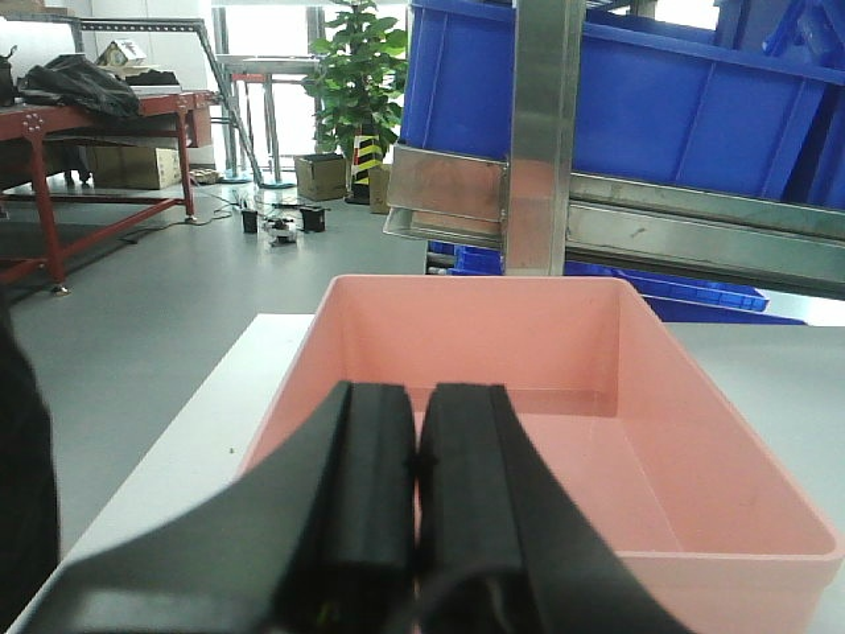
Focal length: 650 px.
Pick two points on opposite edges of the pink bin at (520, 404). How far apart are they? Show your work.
True span ≈ 29.7 cm
Opposite edges: (311, 327), (820, 515)
Span in the image = sqrt((820 - 311)^2 + (515 - 327)^2) = 543 px
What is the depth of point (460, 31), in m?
0.674
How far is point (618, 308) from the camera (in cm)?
52.0
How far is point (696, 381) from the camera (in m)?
0.377
